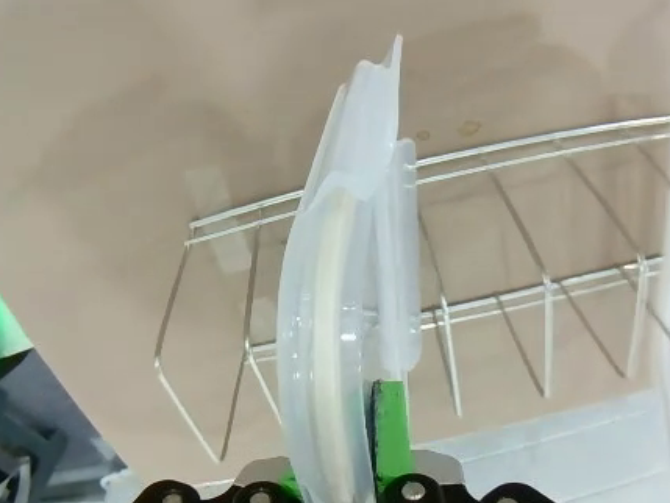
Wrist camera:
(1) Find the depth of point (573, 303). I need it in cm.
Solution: It's about 31.6 cm away.
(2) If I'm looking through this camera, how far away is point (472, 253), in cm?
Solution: About 29.9 cm from the camera.
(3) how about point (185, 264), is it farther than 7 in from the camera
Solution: yes
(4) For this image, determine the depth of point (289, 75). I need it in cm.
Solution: I'd estimate 24.8 cm.
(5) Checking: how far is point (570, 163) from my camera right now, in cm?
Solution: About 26.9 cm.
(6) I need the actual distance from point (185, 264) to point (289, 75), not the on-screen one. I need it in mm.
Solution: Around 116 mm, point to point.
